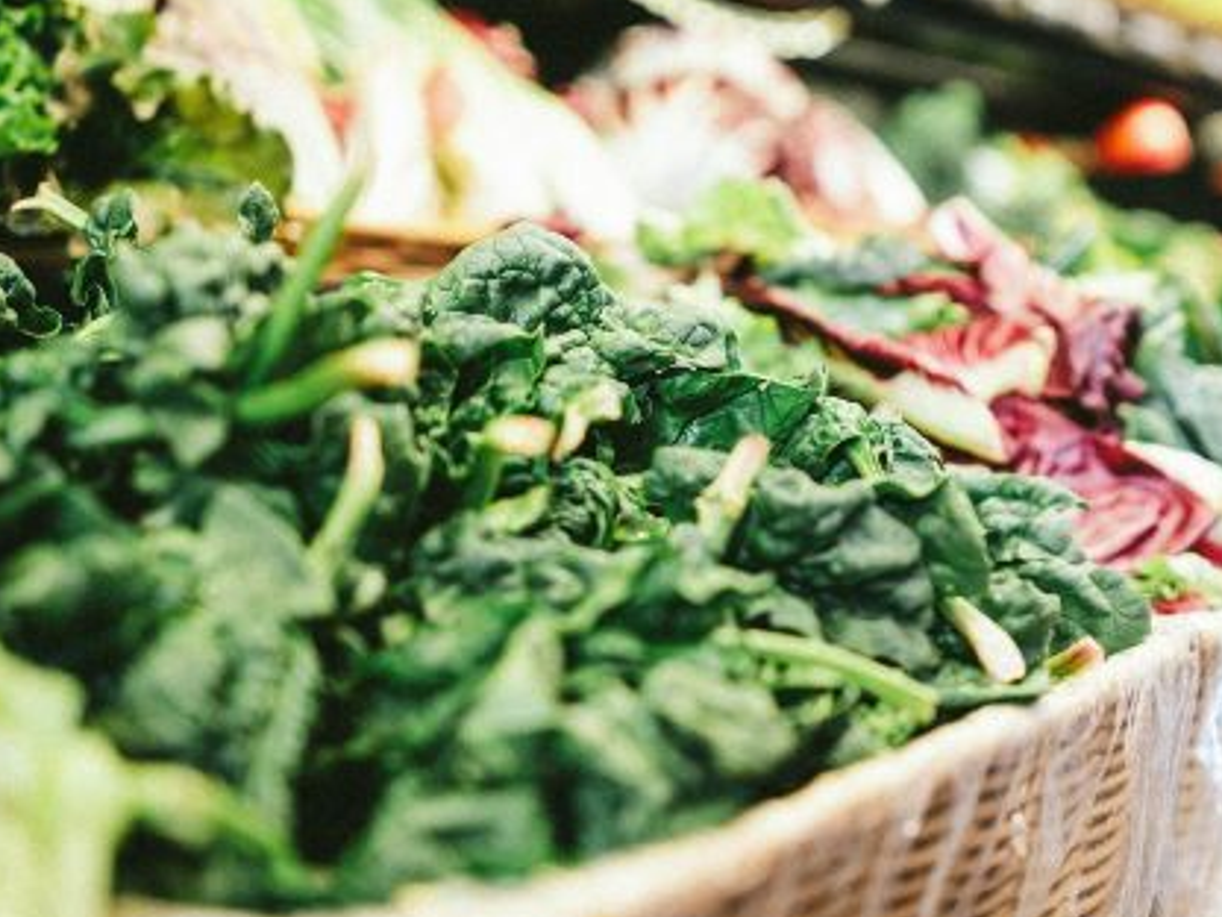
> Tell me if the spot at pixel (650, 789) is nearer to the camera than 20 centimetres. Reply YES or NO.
NO
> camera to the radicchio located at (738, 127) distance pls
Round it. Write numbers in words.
One hundred two centimetres
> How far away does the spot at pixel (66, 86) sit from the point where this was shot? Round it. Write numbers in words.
Seventy-two centimetres
